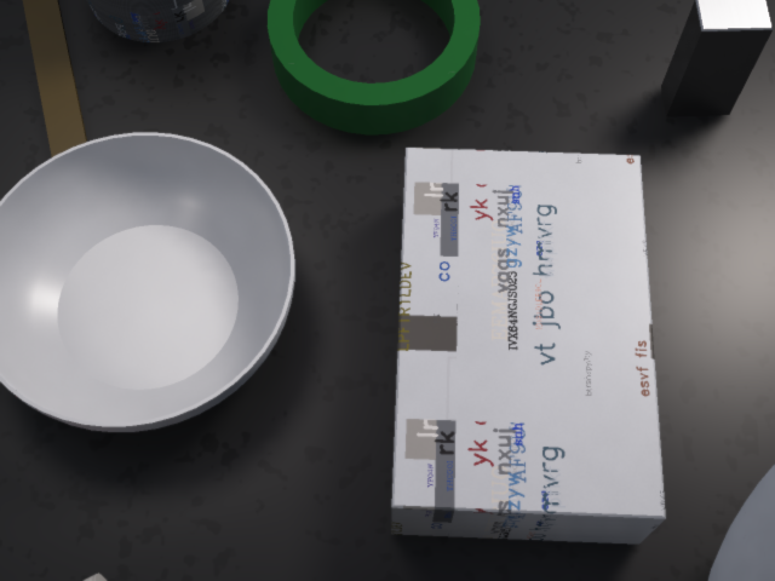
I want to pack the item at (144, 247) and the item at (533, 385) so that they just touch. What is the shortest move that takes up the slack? about 1.7 inches
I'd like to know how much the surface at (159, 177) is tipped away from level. about 46 deg
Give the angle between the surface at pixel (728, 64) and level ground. about 90 deg
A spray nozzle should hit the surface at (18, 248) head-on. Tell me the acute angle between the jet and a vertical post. about 50 deg
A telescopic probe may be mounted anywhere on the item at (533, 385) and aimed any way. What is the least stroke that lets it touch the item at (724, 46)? about 2.2 inches
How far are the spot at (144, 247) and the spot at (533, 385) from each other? about 7.3 inches
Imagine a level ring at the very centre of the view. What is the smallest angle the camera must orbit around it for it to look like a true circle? about 25 deg
